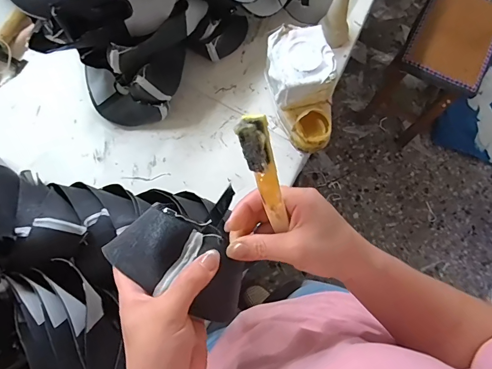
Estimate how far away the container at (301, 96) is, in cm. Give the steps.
Opposite edges: (310, 26), (305, 152)
Physical size ~ 24.3 cm
Size in pixels = sqrt((310 - 305)**2 + (152 - 26)**2) = 126 px
Focal length ~ 350 px
Depth = focal length * physical size / size in pixels = 350 * 24.3 / 126 = 67.5 cm
